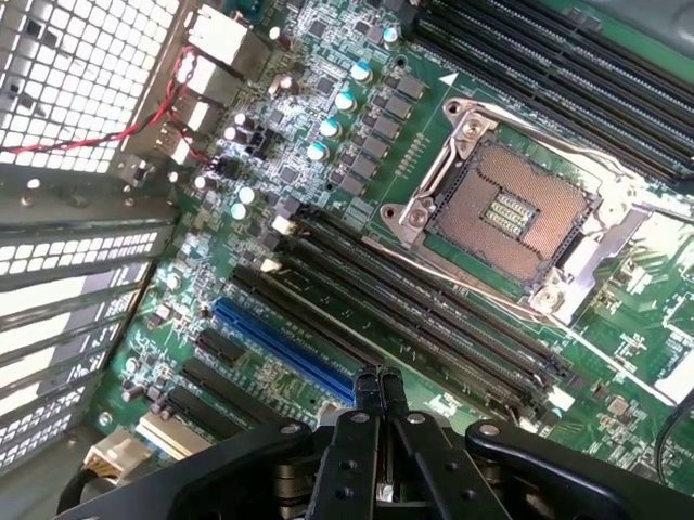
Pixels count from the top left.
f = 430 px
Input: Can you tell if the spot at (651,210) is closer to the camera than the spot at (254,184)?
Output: yes
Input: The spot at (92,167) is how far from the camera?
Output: roughly 18.3 centimetres
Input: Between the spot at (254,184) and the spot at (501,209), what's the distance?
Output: roughly 12.2 centimetres
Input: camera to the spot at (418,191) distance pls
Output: roughly 20.0 centimetres
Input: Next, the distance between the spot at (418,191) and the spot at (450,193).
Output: roughly 1.5 centimetres
